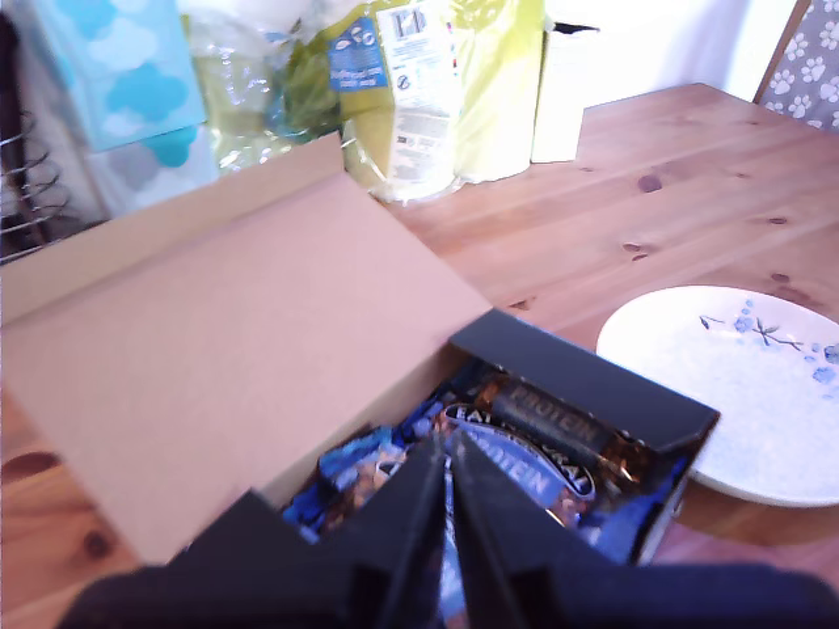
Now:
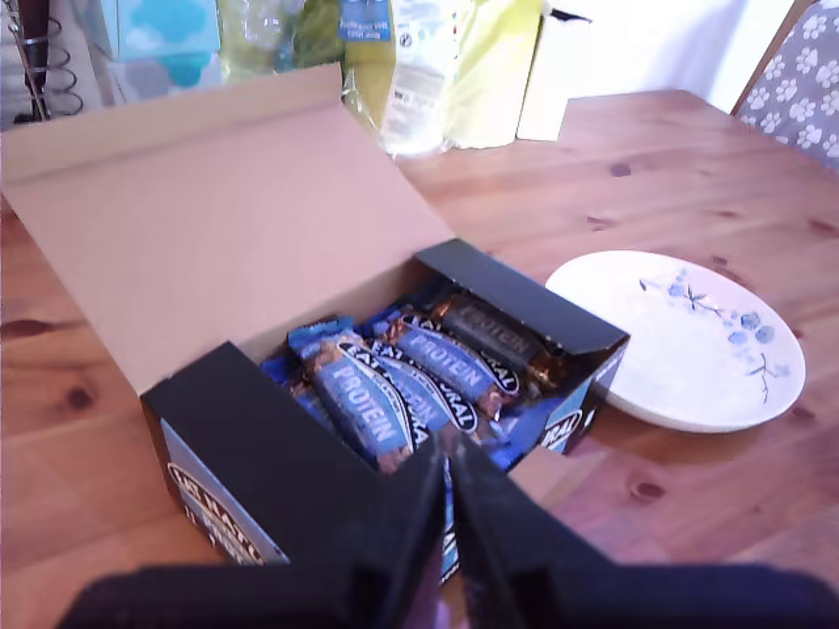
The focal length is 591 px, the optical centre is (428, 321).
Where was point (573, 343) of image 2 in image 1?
[657, 438]
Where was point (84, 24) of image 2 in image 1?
[59, 113]
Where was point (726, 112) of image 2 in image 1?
[748, 100]
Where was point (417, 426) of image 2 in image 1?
hidden
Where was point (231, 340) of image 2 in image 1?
[253, 486]
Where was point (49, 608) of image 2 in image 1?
out of view
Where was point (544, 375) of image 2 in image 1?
[622, 468]
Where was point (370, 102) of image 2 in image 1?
[373, 151]
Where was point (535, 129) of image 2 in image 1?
[550, 151]
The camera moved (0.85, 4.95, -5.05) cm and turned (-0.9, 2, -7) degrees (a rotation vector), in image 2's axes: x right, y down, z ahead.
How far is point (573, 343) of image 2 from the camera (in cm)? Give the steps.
Same point in image 1: (657, 438)
Lens distortion: small
With the camera's turn undone = (657, 438) rotated by (0.9, -2, 7) degrees = (618, 452)
Parallax in y = 452 - 343 = 109 px
Pixels from centre = 452 - 321 = 131 px
Depth = (focal length × move down - pixels from centre × move ahead) / parallax = (591 × 4.95 - 131 × (-5.05)) / 109 = (2925.45 - (-661.55)) / 109 = 3587 / 109 = 32.9 cm
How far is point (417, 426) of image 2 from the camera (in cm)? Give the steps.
Same point in image 1: hidden, so can't triangulate
Depth ≈ 30.3 cm
